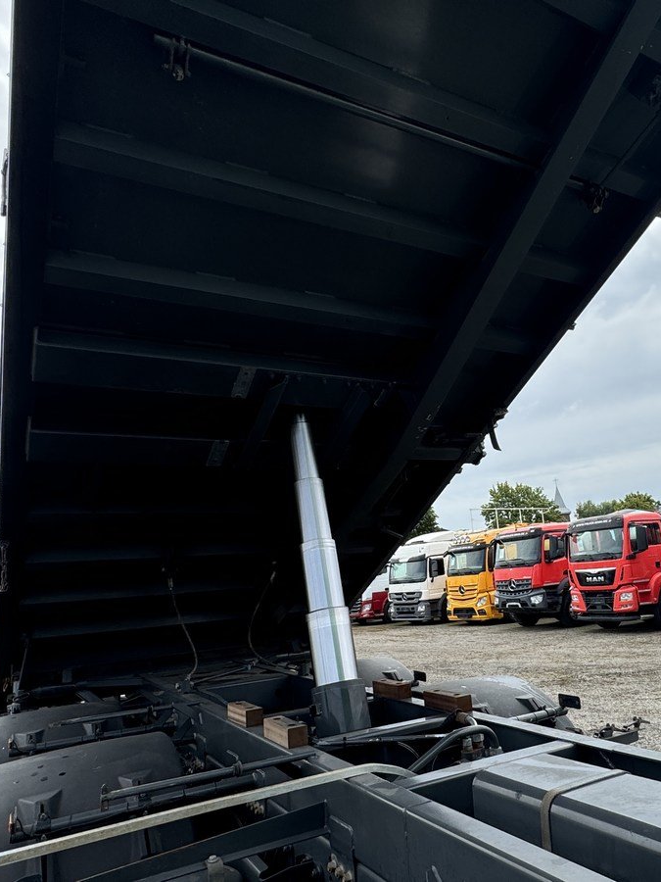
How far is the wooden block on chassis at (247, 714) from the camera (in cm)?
252.7
